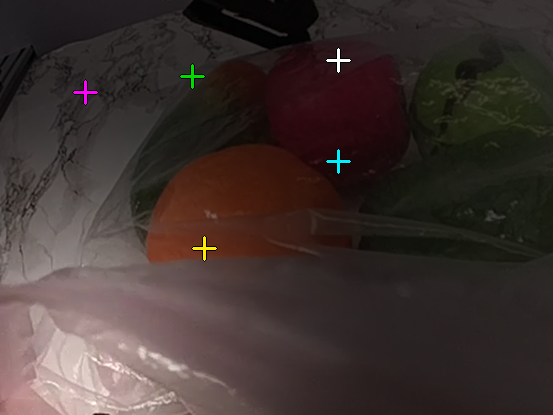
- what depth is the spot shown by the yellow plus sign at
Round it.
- 0.13 m.
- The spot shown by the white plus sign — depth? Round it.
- 0.19 m.
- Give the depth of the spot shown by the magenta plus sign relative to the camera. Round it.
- 0.37 m.
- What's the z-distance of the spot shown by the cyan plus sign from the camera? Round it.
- 0.18 m.
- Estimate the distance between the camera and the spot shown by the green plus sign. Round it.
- 0.35 m.
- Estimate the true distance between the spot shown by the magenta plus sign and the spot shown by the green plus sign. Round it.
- 0.11 m.
